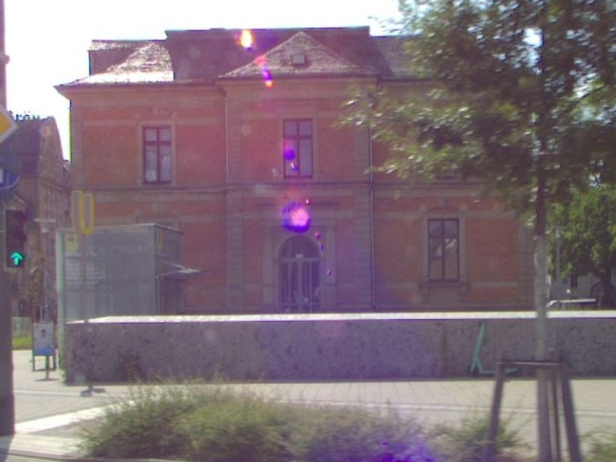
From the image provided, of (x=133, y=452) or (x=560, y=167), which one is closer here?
(x=560, y=167)

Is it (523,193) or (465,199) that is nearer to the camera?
(523,193)

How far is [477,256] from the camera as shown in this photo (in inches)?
1425

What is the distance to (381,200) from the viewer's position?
120ft

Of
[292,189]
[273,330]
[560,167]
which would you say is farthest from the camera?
[292,189]

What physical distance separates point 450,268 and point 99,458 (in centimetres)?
3297

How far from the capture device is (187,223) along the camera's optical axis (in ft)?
122

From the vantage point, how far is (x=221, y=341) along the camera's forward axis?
63.2ft

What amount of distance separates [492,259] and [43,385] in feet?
73.0

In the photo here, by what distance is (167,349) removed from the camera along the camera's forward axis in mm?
19516

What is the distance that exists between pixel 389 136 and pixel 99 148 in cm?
3136

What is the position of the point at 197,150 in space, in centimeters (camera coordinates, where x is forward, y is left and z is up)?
(3751, 474, 331)

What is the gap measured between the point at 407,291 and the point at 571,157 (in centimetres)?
2944

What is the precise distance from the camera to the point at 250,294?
1417 inches

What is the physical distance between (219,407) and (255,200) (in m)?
26.5

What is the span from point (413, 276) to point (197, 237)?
945 cm

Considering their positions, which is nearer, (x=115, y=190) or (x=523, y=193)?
(x=523, y=193)

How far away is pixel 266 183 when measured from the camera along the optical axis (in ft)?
119

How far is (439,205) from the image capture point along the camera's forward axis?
36.5m

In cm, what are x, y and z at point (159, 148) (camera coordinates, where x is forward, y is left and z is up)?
(3785, 642, 339)

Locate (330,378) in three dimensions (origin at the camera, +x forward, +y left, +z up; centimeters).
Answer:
(1844, -52, -312)

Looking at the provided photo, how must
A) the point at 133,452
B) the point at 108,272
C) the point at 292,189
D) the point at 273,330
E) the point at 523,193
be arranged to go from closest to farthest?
the point at 523,193
the point at 133,452
the point at 273,330
the point at 108,272
the point at 292,189

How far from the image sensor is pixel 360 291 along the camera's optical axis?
35.6 m
